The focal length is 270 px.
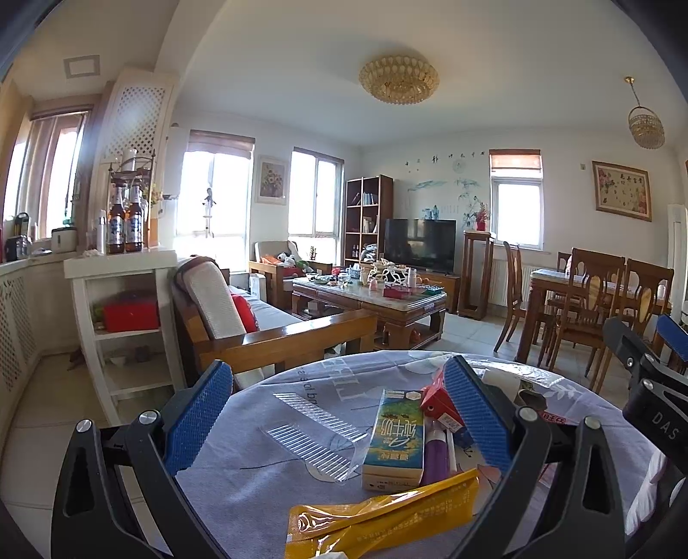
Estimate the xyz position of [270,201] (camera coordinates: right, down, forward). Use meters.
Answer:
(-0.963, -1.239, 3.554)

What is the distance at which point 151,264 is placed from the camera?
811 mm

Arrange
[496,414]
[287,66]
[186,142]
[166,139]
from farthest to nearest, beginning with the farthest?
[186,142], [287,66], [166,139], [496,414]

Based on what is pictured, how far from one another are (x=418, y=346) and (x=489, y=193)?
2483 millimetres

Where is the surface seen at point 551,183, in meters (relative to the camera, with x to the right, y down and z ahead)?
(2.721, -1.343, 2.385)

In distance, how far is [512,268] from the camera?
6.238 ft

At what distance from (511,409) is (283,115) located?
4.012 meters

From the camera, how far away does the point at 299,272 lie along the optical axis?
3153mm

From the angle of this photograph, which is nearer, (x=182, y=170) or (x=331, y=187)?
(x=182, y=170)

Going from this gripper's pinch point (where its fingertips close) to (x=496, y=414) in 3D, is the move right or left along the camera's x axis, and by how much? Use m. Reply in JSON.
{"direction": "right", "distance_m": 0.051}

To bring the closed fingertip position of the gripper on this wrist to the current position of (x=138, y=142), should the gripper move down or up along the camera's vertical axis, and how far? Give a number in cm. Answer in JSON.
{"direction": "up", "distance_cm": 114.2}

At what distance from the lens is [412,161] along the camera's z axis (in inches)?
151.85

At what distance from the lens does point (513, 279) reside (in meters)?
1.909

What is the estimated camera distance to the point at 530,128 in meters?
2.391

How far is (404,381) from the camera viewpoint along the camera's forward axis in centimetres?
39.8

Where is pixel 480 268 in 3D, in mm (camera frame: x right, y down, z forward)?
(1826, -263, 3092)

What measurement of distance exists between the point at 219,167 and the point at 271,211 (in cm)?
99.1

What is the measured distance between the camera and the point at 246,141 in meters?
3.120

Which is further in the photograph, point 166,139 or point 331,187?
point 331,187

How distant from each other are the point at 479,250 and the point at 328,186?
2.616 metres

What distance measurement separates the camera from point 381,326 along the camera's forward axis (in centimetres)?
208.3

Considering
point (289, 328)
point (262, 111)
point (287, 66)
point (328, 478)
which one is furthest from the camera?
point (262, 111)

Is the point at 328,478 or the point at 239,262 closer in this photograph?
the point at 328,478

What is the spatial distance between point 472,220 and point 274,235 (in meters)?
2.812

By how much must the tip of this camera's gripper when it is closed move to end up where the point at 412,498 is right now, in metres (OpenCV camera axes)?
(0.052, 0.113, 0.008)

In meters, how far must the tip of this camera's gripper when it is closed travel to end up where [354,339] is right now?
1.133

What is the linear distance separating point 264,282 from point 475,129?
11.908ft
